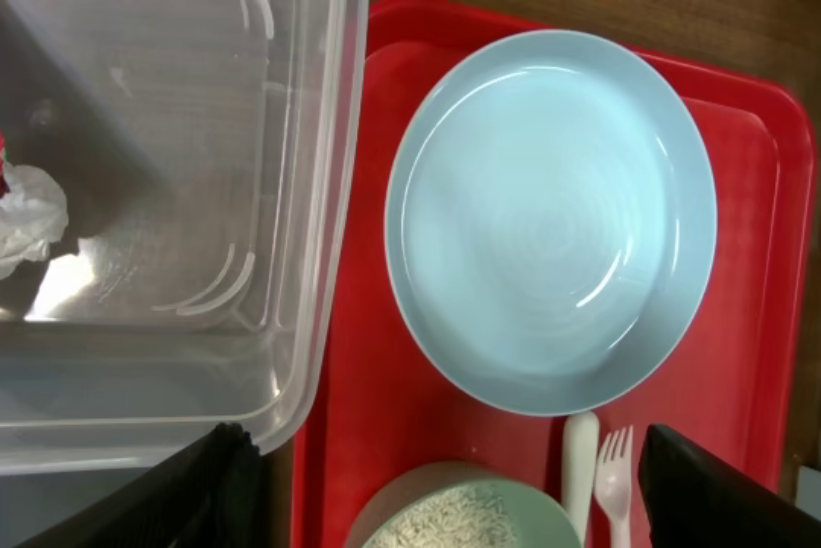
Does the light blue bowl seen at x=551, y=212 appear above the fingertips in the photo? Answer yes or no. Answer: Yes.
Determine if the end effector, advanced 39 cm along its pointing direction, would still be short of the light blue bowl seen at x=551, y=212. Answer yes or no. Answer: No.
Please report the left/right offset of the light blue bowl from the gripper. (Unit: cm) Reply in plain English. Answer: Should be 5.3 cm to the right.
